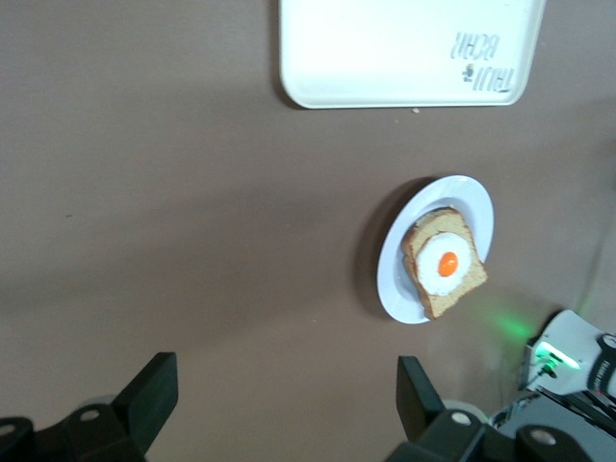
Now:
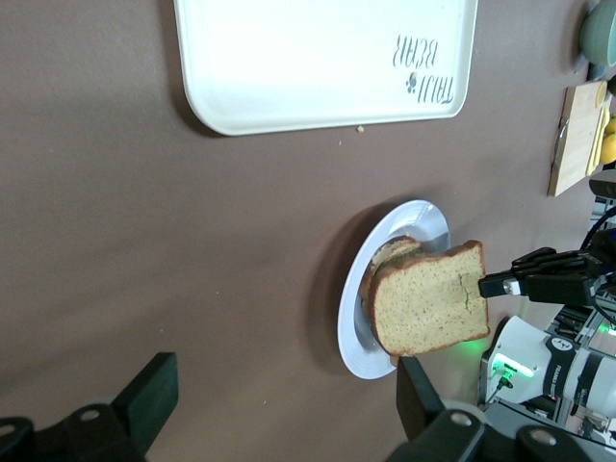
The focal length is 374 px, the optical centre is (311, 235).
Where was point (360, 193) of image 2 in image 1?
[411, 165]
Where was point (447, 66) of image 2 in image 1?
[507, 59]
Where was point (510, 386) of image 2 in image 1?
[553, 375]
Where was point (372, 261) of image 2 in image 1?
[416, 223]
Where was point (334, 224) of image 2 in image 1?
[385, 188]
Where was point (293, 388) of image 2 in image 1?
[338, 317]
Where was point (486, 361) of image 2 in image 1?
[531, 347]
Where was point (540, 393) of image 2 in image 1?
[584, 386]
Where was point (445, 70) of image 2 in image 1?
[505, 62]
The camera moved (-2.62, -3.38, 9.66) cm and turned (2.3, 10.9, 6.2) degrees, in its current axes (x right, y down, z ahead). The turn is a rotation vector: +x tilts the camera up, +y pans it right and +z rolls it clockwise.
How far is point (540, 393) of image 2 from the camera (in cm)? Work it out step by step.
Same point in image 1: (584, 386)
Lens distortion: small
Corrected for the turn = (584, 386) rotated by (-2.3, -10.9, -6.2) degrees = (504, 362)
Disparity in x = 504 − 540 = -36 px
Pixels from centre = 504 − 311 = 193 px
Depth = (focal length × move right − pixels from centre × move ahead) ÷ disparity = (374 × (-2.62) − 193 × 9.66) ÷ (-36) = (-979.88 − 1864.38) ÷ (-36) = -2844.26 ÷ (-36) = 79.0 cm
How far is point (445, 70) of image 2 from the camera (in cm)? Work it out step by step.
Same point in image 1: (505, 62)
Lens distortion: small
Corrected for the turn = (505, 62) rotated by (-2.3, -10.9, -6.2) degrees = (403, 77)
Disparity in x = 403 − 445 = -42 px
Pixels from centre = 403 − 311 = 92 px
Depth = (focal length × move right − pixels from centre × move ahead) ÷ disparity = (374 × (-2.62) − 92 × 9.66) ÷ (-42) = (-979.88 − 888.72) ÷ (-42) = -1868.6 ÷ (-42) = 44.5 cm
